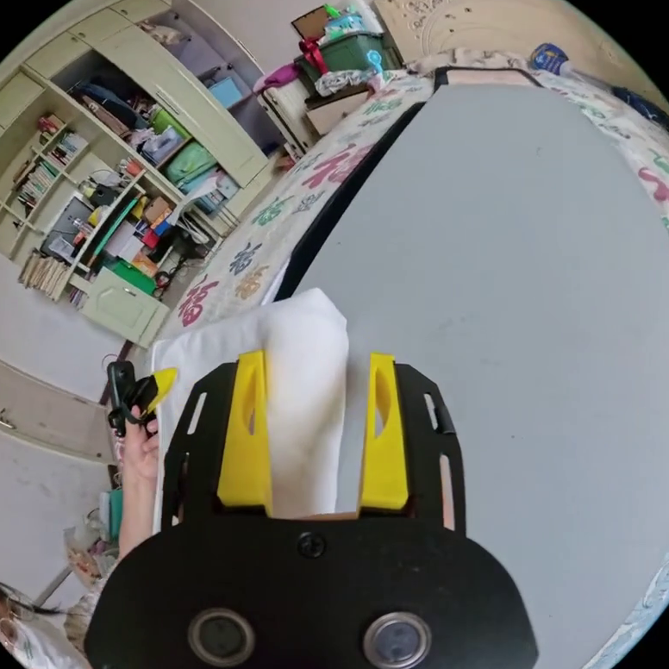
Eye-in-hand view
Can you measure the surface at [223, 171] to the grey board at [522, 284]? Roughly is fine. 3.2 m
Verify: the grey board at [522, 284] has smaller depth from the camera than the surface at [134, 328]. True or false? true
What's the camera's distance to the surface at [223, 171]? Roughly is fine. 2.4 m
i need the depth for the surface at [503, 245]
Roughly is fine. 0.3 m
What's the distance to the surface at [219, 173] from the camera position? Roughly is fine. 2.4 m
Distance from camera: which is greater, the surface at [169, 210] or the surface at [497, 511]? the surface at [169, 210]
The surface at [130, 235]: more than 4 m from the lens or not? True or false? false
